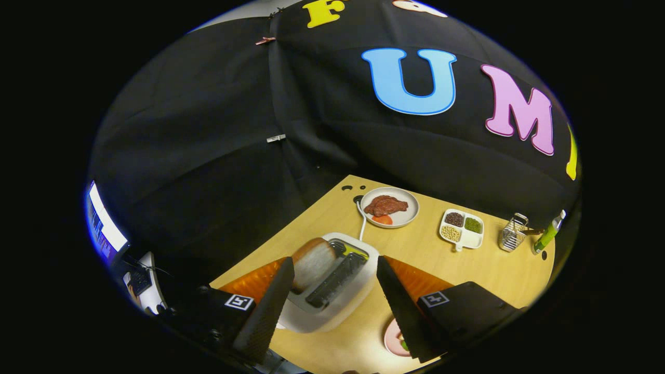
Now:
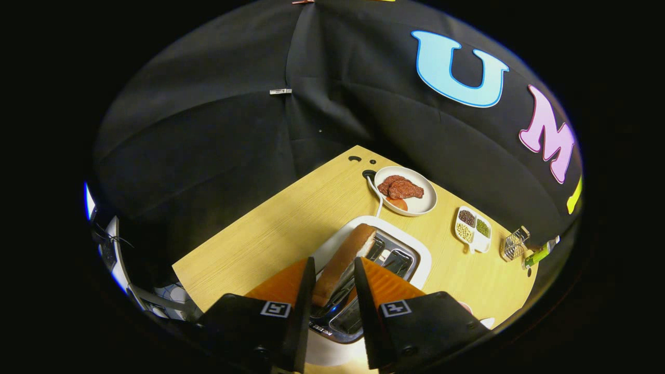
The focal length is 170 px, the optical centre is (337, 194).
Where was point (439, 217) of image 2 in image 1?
[423, 224]
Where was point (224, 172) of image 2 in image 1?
[243, 211]
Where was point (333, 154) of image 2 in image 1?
[330, 186]
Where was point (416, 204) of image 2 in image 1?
[400, 217]
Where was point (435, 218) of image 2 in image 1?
[419, 226]
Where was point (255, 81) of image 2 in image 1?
[252, 132]
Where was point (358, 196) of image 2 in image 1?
[349, 219]
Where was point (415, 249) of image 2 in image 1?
[362, 249]
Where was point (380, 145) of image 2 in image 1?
[369, 170]
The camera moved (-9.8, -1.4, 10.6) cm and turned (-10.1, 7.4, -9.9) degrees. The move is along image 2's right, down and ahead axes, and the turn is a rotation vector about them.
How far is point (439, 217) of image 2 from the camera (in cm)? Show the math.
In image 1: (423, 224)
Lens distortion: too large to triangulate
Depth by eye: about 42.4 cm
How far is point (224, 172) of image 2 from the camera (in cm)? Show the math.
In image 1: (243, 211)
Lens distortion: too large to triangulate
Depth by eye: about 55.3 cm
